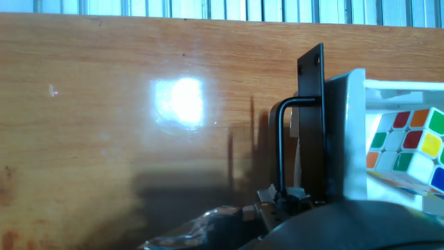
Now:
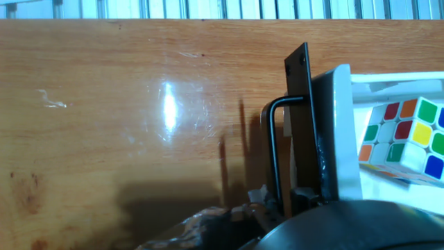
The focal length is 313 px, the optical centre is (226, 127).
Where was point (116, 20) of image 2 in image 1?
[97, 16]
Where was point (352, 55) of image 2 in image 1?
[340, 61]
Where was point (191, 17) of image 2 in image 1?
[173, 16]
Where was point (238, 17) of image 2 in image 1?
[222, 18]
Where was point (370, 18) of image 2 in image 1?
[361, 23]
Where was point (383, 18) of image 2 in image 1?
[374, 24]
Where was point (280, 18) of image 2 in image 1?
[266, 20]
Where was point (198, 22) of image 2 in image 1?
[180, 21]
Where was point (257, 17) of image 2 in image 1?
[242, 19]
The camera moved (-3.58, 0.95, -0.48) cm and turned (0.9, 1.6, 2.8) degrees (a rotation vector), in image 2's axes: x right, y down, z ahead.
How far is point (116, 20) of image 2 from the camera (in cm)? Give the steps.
Same point in image 1: (97, 16)
Lens distortion: small
Corrected for the turn = (97, 16) rotated by (-0.9, -1.6, -2.8) degrees = (82, 27)
Shift in x = 82 − 116 = -34 px
Pixels from centre = 82 − 226 = -144 px
Depth = (focal length × move right − pixels from centre × move ahead) / shift = (313 × (-3.58) − (-144) × (-0.48)) / (-34) = (-1120.54 − 69.12) / (-34) = -1189.66 / (-34) = 35.0 cm
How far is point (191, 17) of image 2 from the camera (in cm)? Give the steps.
Same point in image 1: (173, 16)
Lens distortion: small
Corrected for the turn = (173, 16) rotated by (-0.9, -1.6, -2.8) degrees = (159, 24)
Shift in x = 159 − 191 = -32 px
Pixels from centre = 159 − 226 = -67 px
Depth = (focal length × move right − pixels from centre × move ahead) / shift = (313 × (-3.58) − (-67) × (-0.48)) / (-32) = (-1120.54 − 32.16) / (-32) = -1152.7 / (-32) = 36.0 cm
